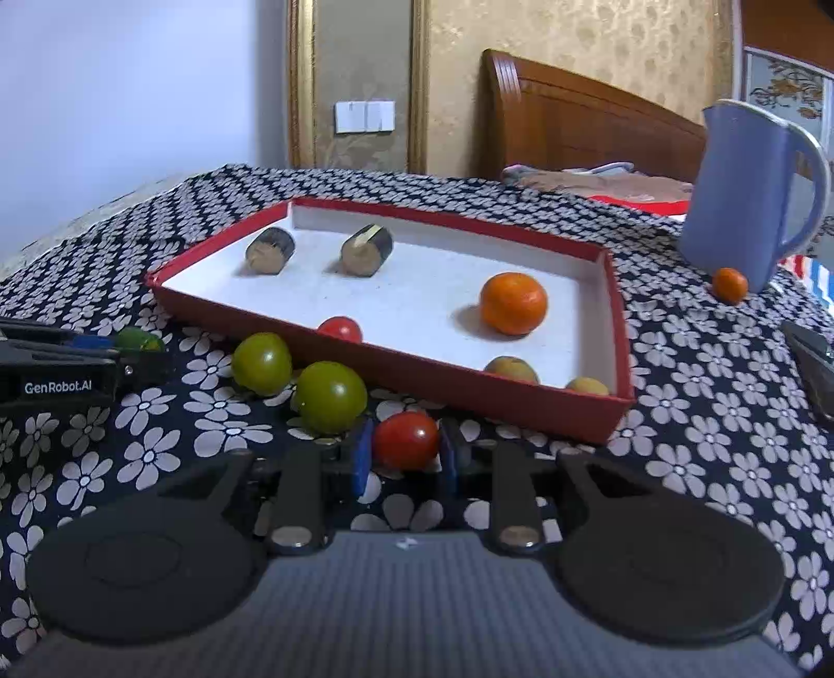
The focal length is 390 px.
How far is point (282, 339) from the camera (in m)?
0.21
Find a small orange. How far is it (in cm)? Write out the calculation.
Pixel: (514, 302)
Edge pixels: (480, 304), (547, 304)
Size in the image = 547 - 480 = 67 px
Physical size ≈ 4.4 cm
Distance = focal length * physical size / size in the image = 390 * 4.4 / 67 = 25.6 cm
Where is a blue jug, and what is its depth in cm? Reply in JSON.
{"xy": [728, 198], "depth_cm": 33.5}
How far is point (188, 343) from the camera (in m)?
0.24
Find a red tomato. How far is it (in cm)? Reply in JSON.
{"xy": [406, 441], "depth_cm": 13.1}
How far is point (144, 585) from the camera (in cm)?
3.7
